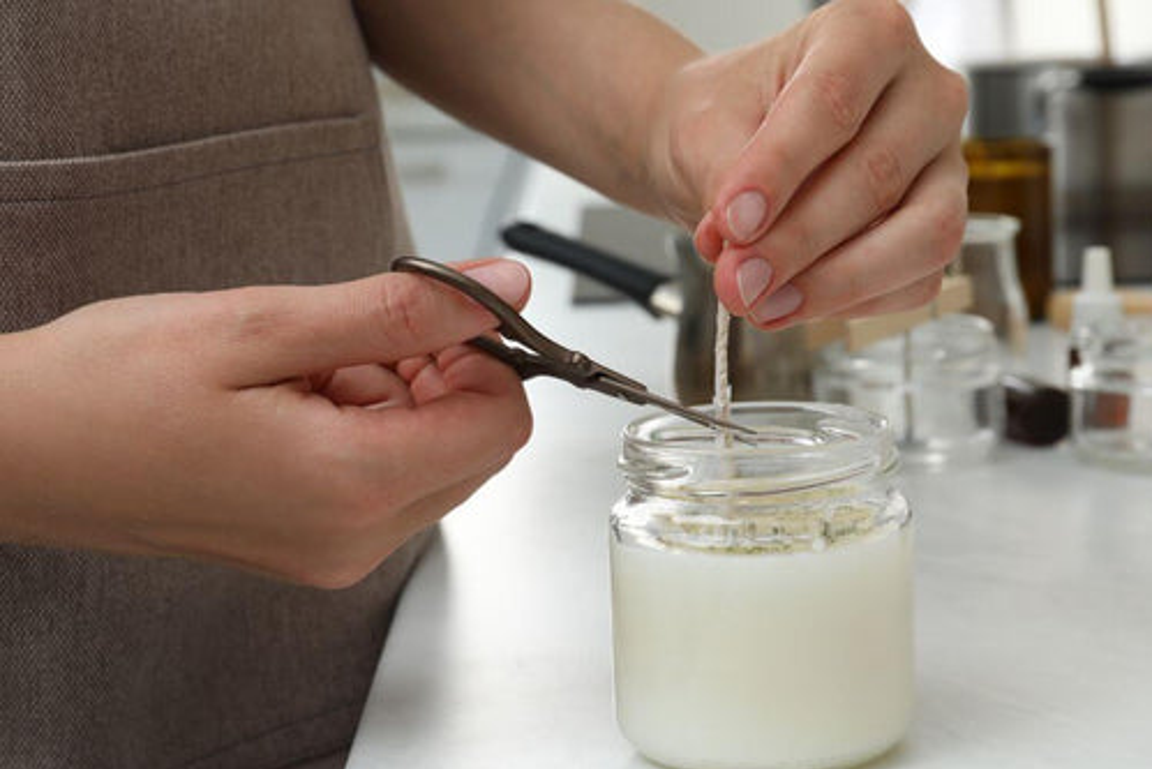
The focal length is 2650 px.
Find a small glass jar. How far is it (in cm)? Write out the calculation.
Pixel: (924, 389)
Opposite edges: (818, 361), (1003, 407)
Size in the image = sqrt((1003 - 818)^2 + (407 - 361)^2) = 191 px
True size ≈ 7.9 cm
Distance = focal length * true size / size in the image = 2650 * 7.9 / 191 = 109.6 cm
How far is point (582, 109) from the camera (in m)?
1.00
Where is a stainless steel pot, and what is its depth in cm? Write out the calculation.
Pixel: (693, 315)
Opposite edges: (518, 222), (811, 393)
Size in the image = sqrt((811 - 518)^2 + (393 - 222)^2) = 339 px
True size ≈ 14.4 cm
Distance = focal length * true size / size in the image = 2650 * 14.4 / 339 = 112.6 cm
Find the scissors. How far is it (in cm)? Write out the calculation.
Pixel: (552, 354)
Opposite edges: (391, 266), (746, 437)
Size in the image = sqrt((746 - 391)^2 + (437 - 266)^2) = 394 px
True size ≈ 11.5 cm
Distance = focal length * true size / size in the image = 2650 * 11.5 / 394 = 77.3 cm
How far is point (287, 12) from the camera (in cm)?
94.1
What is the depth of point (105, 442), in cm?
76.5
